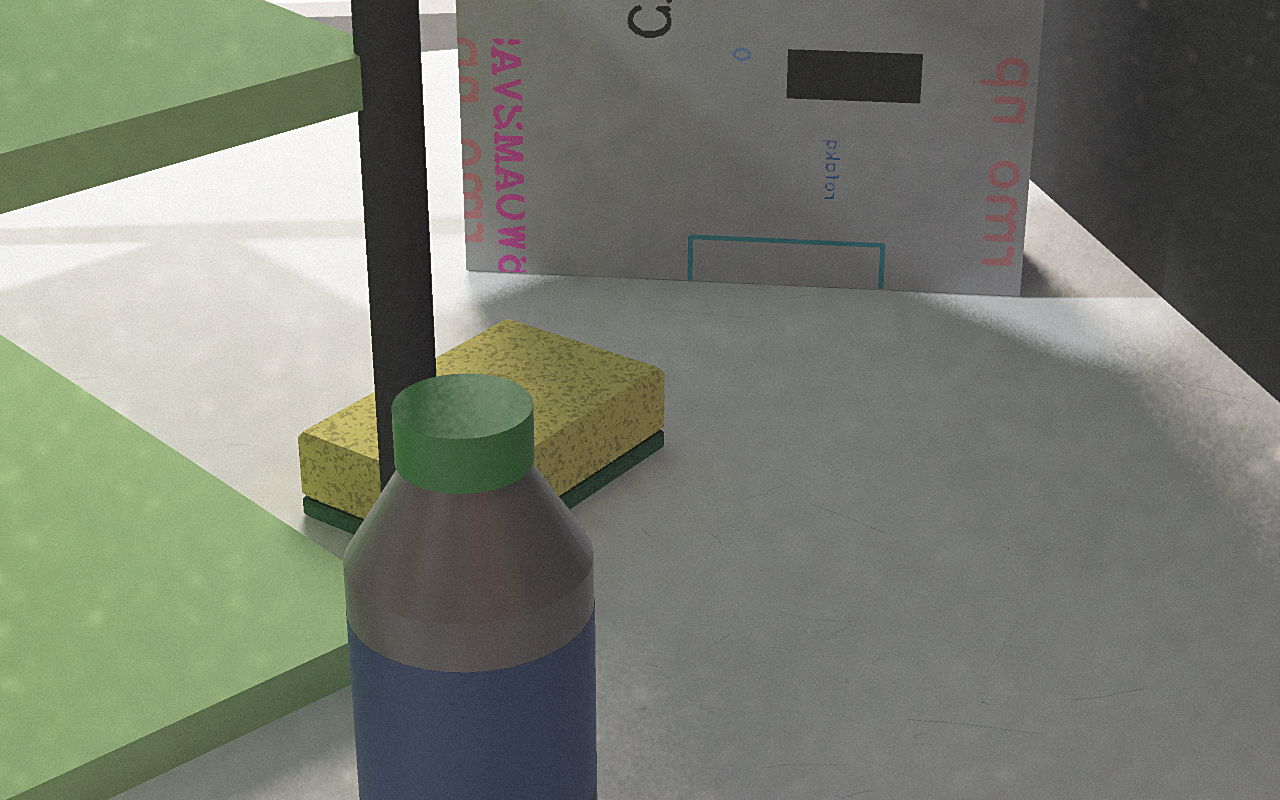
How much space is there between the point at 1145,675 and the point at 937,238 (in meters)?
0.245

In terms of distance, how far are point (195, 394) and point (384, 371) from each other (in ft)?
0.655

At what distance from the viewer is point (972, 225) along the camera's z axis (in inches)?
31.67

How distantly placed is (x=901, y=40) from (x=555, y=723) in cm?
36.0

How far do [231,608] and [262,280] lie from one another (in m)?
0.244

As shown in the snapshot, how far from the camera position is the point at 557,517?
48.7cm

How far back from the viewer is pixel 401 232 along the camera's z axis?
1.798 ft

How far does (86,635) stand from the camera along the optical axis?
0.597 m

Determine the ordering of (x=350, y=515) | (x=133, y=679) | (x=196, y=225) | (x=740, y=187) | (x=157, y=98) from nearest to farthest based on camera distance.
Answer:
(x=157, y=98) → (x=133, y=679) → (x=350, y=515) → (x=740, y=187) → (x=196, y=225)

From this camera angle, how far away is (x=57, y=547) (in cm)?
63.7

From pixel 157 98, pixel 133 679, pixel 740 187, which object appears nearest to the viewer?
pixel 157 98

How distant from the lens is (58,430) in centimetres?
69.8

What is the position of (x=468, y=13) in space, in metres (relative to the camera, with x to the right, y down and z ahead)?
(-0.060, -0.135, 0.790)

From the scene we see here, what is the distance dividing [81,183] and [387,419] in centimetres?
11.3

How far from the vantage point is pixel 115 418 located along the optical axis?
705 mm

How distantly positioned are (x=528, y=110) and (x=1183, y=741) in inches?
13.59

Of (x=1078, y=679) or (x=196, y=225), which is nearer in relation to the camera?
(x=1078, y=679)

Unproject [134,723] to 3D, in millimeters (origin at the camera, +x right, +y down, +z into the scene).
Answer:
(-125, 80, 562)

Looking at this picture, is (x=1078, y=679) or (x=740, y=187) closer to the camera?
(x=1078, y=679)

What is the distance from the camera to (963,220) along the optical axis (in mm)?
804

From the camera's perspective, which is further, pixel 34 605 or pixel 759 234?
pixel 759 234

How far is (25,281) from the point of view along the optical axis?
828mm

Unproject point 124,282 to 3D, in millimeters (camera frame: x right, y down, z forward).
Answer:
(-188, -43, 828)
